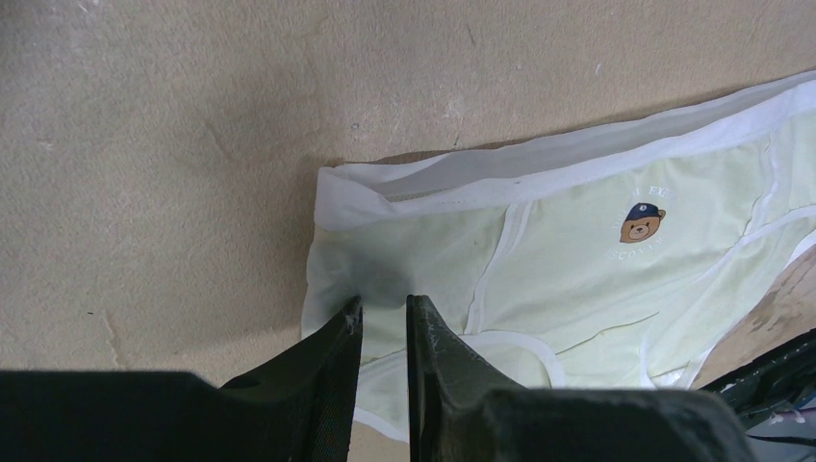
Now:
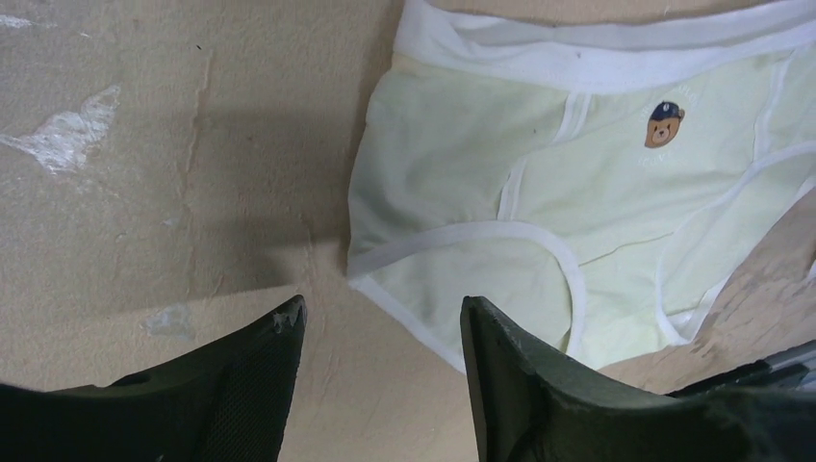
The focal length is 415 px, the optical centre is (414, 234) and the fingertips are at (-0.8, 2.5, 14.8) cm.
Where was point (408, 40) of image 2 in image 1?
[324, 219]
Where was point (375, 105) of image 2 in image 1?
[311, 272]
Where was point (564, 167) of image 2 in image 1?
[528, 270]
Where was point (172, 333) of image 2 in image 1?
out of view
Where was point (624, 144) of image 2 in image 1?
[592, 242]
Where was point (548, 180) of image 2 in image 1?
[512, 288]
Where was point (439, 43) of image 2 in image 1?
[357, 210]
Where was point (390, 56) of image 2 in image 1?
[313, 229]
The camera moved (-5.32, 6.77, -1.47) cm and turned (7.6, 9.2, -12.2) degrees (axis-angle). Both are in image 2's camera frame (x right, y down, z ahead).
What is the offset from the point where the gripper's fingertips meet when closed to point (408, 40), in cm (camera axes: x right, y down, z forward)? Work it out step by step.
Same point in image 1: (324, 219)
Lens distortion: small
Without the rotation = (324, 219) rotated by (-7.6, -9.2, 12.2) degrees = (251, 247)
Disparity in y = 247 − 40 = 207 px
Pixels from centre = 247 − 234 = 13 px
Depth = (focal length × move down − pixels from centre × move ahead) ÷ disparity = (415 × 6.77 − 13 × (-1.47)) ÷ 207 = (2809.55 − (-19.11)) ÷ 207 = 2828.66 ÷ 207 = 13.7 cm
Right of the camera = (x − centre x) × depth ÷ focal length = (408 − 414) × 13.7 ÷ 415 = -0.2 cm
Down from the camera = (y − centre y) × depth ÷ focal length = (40 − 234) × 13.7 ÷ 415 = -6.4 cm
From the fingertips = (right, down, depth) − fingertips = (-0.2, -6.4, 13.7) − (-0.8, 2.5, 14.8) = (0.6, -8.9, -1.1) cm
If I closed now, would that point be between the fingertips? no
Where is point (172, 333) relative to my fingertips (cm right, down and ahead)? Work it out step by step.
Same point in image 1: out of view, so can't triangulate
Depth ≈ 15.0 cm
Right of the camera = (x − centre x) × depth ÷ focal length = (172 − 414) × 15.0 ÷ 415 = -8.7 cm
Down from the camera = (y − centre y) × depth ÷ focal length = (333 − 234) × 15.0 ÷ 415 = 3.6 cm
From the fingertips = (right, down, depth) − fingertips = (-8.7, 3.6, 15.0) − (-0.8, 2.5, 14.8) = (-7.9, 1.1, 0.2) cm
If I closed now, would that point be between the fingertips? no
